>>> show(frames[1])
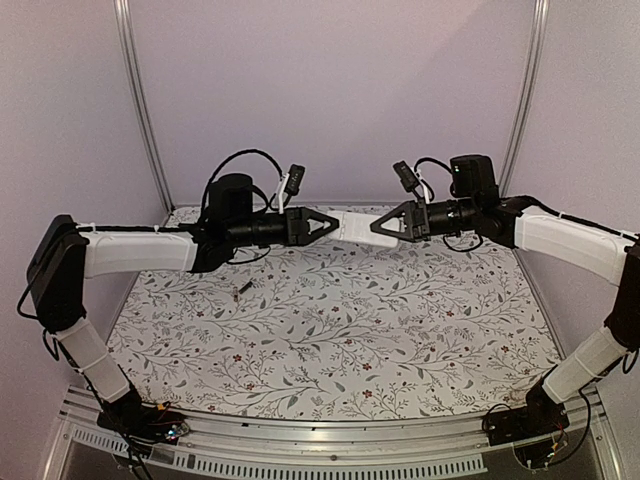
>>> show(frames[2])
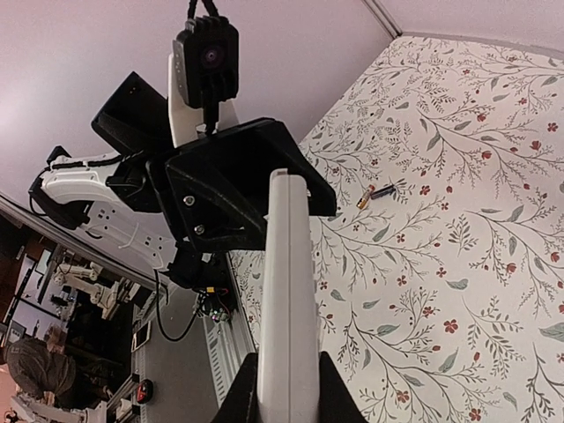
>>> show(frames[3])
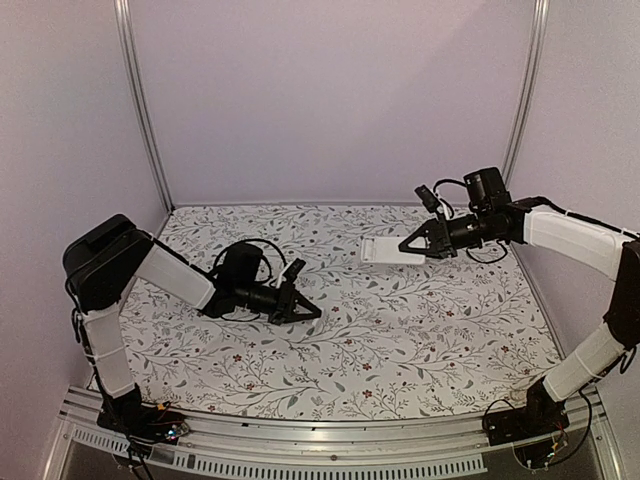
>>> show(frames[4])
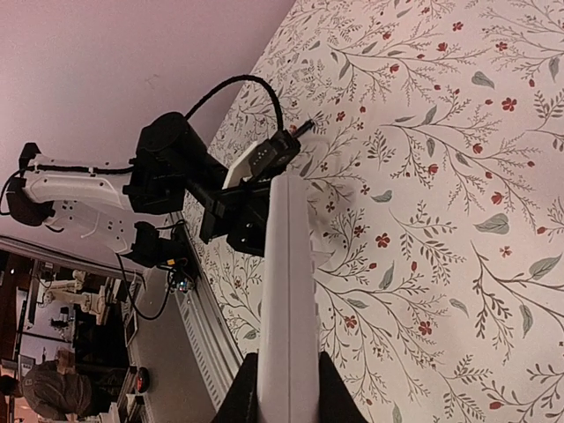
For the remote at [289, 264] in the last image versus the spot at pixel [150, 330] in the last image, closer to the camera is the remote at [289, 264] in the last image.
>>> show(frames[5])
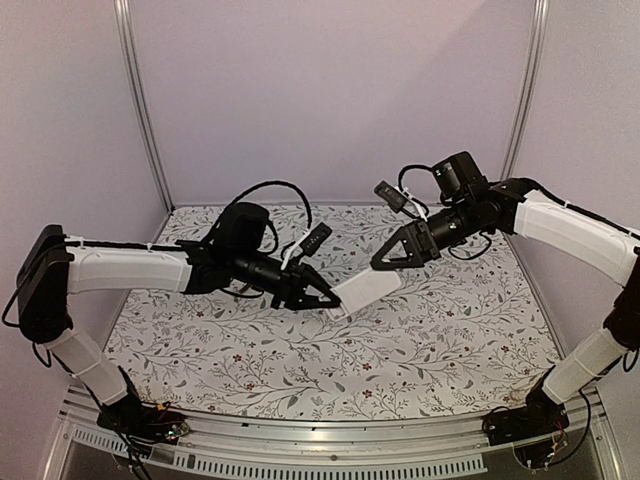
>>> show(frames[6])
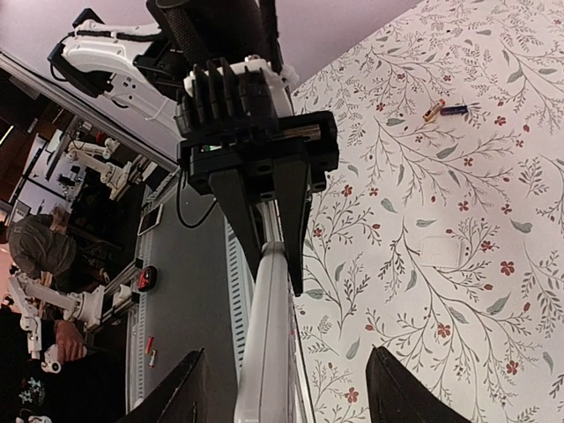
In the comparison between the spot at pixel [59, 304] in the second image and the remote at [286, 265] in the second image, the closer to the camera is the remote at [286, 265] in the second image.
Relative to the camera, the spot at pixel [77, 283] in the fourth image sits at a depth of 117.8 cm.
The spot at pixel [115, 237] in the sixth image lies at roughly 348.6 cm from the camera.
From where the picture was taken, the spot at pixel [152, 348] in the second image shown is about 78.3 cm away.
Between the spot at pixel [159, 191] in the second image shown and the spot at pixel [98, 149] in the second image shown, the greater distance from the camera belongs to the spot at pixel [98, 149] in the second image shown.
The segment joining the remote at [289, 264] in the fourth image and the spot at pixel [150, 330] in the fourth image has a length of 82.2 cm.
